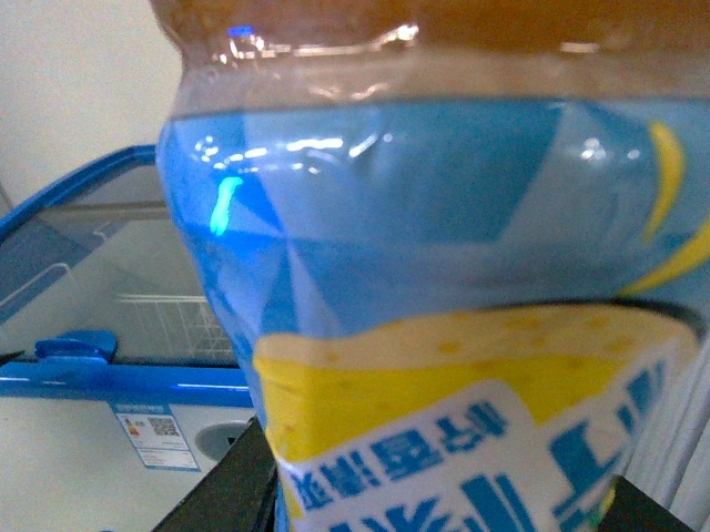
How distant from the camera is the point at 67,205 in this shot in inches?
29.83

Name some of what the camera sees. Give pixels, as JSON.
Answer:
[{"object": "drink bottle", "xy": [445, 278]}]

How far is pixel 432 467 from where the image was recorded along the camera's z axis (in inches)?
2.61

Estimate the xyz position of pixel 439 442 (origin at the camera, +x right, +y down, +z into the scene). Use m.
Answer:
(0.013, 0.026, 0.068)

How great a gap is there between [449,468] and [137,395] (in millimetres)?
441

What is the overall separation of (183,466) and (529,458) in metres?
0.51

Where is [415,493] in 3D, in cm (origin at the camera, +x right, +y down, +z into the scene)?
(0.9, 3.3, 6.5)

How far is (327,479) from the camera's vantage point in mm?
68

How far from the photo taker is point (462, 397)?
72 millimetres

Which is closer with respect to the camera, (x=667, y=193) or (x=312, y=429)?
(x=312, y=429)

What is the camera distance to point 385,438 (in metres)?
0.07

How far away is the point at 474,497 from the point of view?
0.07 metres

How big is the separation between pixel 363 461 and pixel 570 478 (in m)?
0.03

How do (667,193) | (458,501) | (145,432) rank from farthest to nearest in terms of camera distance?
(145,432)
(667,193)
(458,501)

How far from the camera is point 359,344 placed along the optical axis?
0.272ft

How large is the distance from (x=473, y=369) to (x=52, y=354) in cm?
53.4

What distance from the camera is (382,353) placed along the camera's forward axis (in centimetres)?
8.0

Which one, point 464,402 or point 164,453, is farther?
point 164,453
